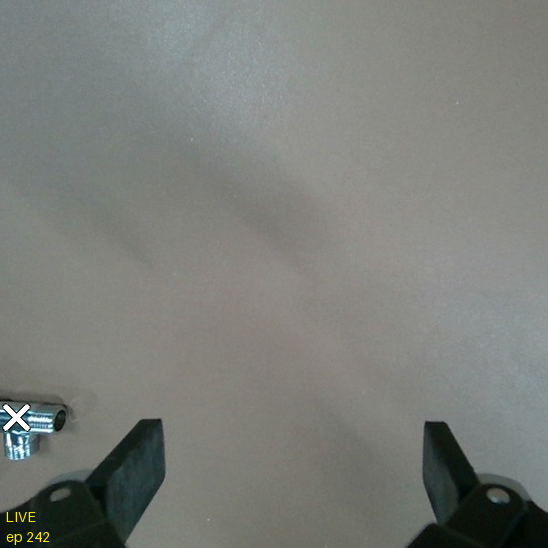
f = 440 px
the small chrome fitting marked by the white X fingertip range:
0.234m
